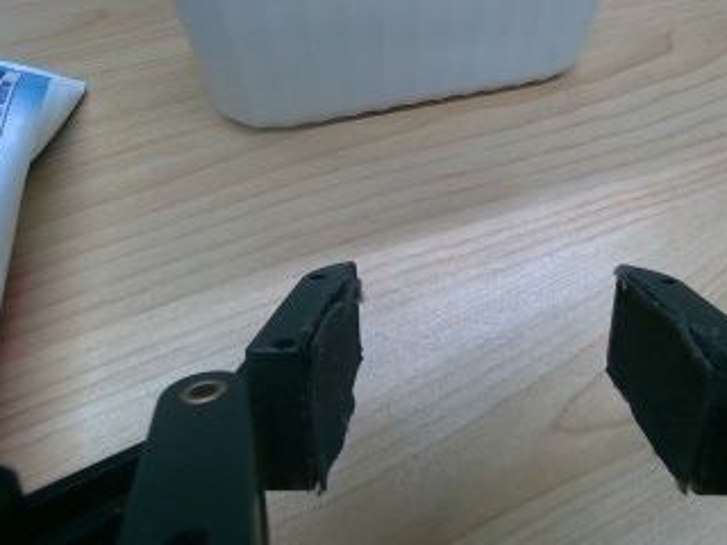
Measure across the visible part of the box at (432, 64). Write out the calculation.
True span ≈ 13.3 cm
Edge pixels: (203, 64), (573, 64)
Span in pixels = 573 − 203 = 370 px
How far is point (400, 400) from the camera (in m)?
0.12
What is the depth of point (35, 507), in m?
0.06
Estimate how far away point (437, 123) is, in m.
0.18
